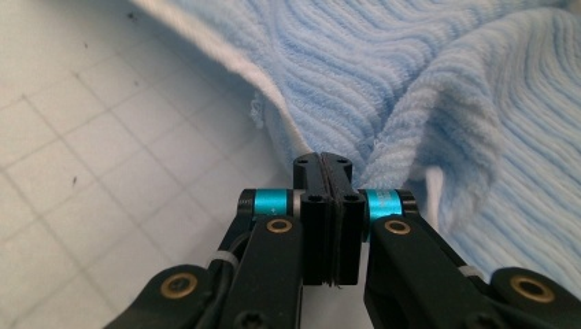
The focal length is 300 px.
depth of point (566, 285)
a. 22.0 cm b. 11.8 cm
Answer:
b.
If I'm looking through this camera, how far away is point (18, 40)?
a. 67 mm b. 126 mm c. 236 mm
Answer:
b.
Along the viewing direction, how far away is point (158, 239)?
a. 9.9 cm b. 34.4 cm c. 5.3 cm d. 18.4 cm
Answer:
a.
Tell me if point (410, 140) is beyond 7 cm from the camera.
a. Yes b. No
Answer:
a.
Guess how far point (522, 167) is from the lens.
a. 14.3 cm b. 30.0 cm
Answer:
a.
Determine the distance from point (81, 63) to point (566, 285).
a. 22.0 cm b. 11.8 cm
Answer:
a.
